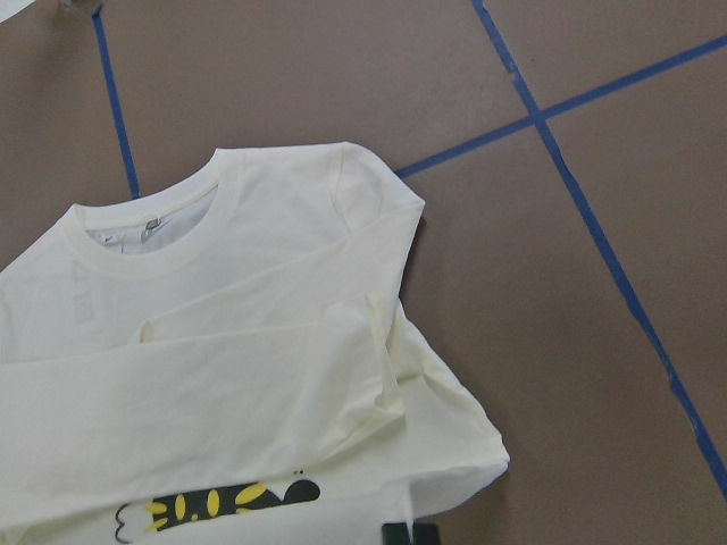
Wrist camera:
Would you say pixel (431, 311) sits under 13 inches away from the camera? (Y/N)

N

Would you say pixel (49, 218) sits under 52 inches away from the camera? (Y/N)

Y

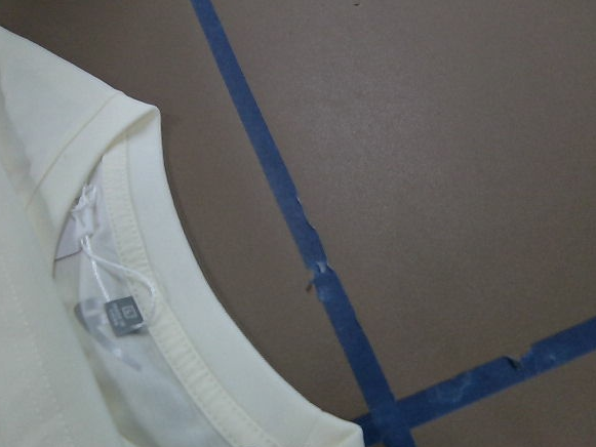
Would you say pixel (588, 59) sits under 20 inches away from the camera? (Y/N)

Y

Would you say pixel (529, 348) sits under 10 inches away from the camera? (Y/N)

Y

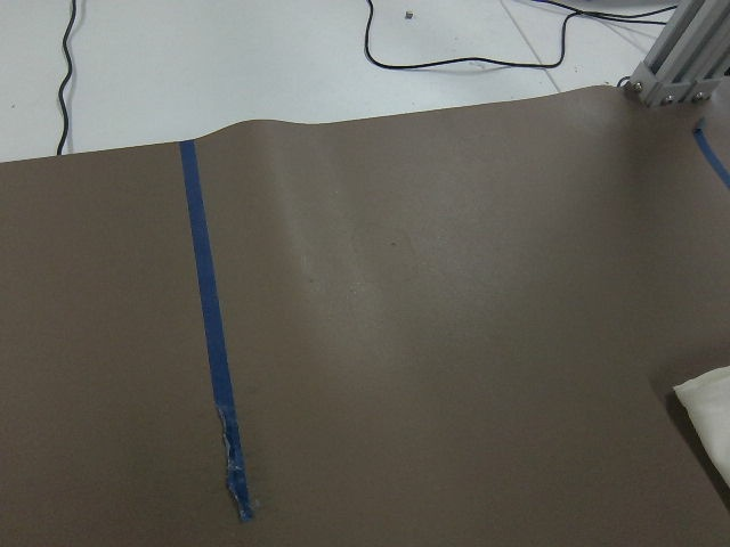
Would you say pixel (343, 182) sits under 10 inches away from the camera? (Y/N)

N

Would you say pixel (147, 332) sits under 6 inches away from the camera? (Y/N)

N

